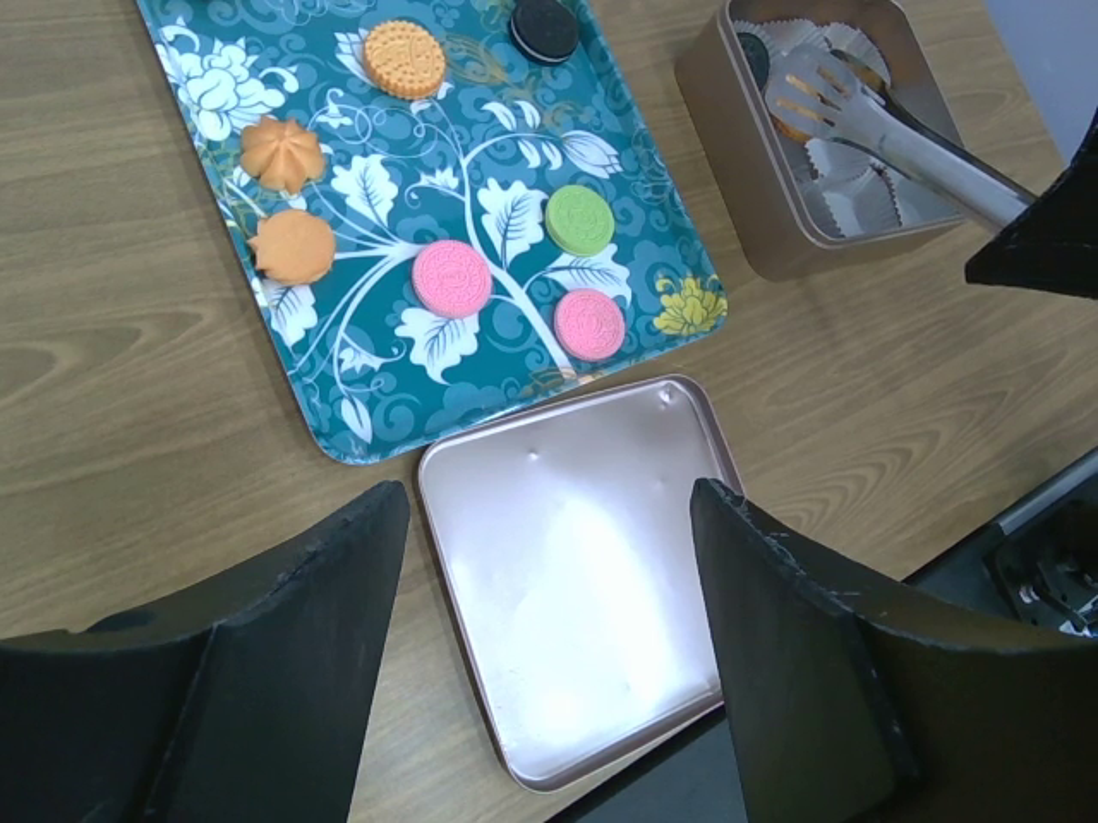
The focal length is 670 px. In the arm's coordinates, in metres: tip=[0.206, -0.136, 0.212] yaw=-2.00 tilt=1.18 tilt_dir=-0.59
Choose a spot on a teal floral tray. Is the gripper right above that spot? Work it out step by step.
Teal floral tray: at (464, 163)
Spot straight below the gripper: (409, 555)
Offset right in the image ~ 0.020 m
Offset up in the image ~ 0.227 m
Image right, in the arm's axes = (cos(yaw), sin(yaw)) = (cos(-2.00), sin(-2.00)) = (-0.416, -0.909)
Image up, in the arm's axes = (-sin(yaw), cos(yaw)) = (0.909, -0.416)
Move = offset right * image right + offset up * image up = 0.020 * (-0.416, -0.909) + 0.227 * (0.909, -0.416) = (0.198, -0.113) m
Goal = tip + move = (0.206, -0.136) + (0.198, -0.113) = (0.404, -0.249) m
Length of the move = sqrt(0.198**2 + (-0.113)**2) = 0.228 m
Lined up (within 0.02 m)? 0.228 >= 0.02, so no
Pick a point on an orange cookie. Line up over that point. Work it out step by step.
Orange cookie: at (405, 60)
Spot straight below the gripper: (409, 555)
Offset right in the image ~ -0.018 m
Offset up in the image ~ 0.279 m
Image right, in the arm's axes = (cos(yaw), sin(yaw)) = (cos(-2.00), sin(-2.00)) = (-0.416, -0.909)
Image up, in the arm's axes = (-sin(yaw), cos(yaw)) = (0.909, -0.416)
Move = offset right * image right + offset up * image up = -0.018 * (-0.416, -0.909) + 0.279 * (0.909, -0.416) = (0.261, -0.100) m
Goal = tip + move = (0.206, -0.136) + (0.261, -0.100) = (0.467, -0.236) m
Length of the move = sqrt(0.261**2 + (-0.100)**2) = 0.280 m
Lined up already (within 0.02 m)? 0.280 >= 0.02, so no
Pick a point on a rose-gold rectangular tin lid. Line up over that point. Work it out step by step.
Rose-gold rectangular tin lid: at (558, 504)
Spot straight below the gripper: (409, 555)
Offset right in the image ~ 0.080 m
Offset up in the image ~ 0.029 m
Image right, in the arm's axes = (cos(yaw), sin(yaw)) = (cos(-2.00), sin(-2.00)) = (-0.416, -0.909)
Image up, in the arm's axes = (-sin(yaw), cos(yaw)) = (0.909, -0.416)
Move = offset right * image right + offset up * image up = 0.080 * (-0.416, -0.909) + 0.029 * (0.909, -0.416) = (-0.007, -0.085) m
Goal = tip + move = (0.206, -0.136) + (-0.007, -0.085) = (0.199, -0.221) m
Length of the move = sqrt((-0.007)**2 + (-0.085)**2) = 0.085 m
Lined up already (within 0.02 m)? 0.085 >= 0.02, so no
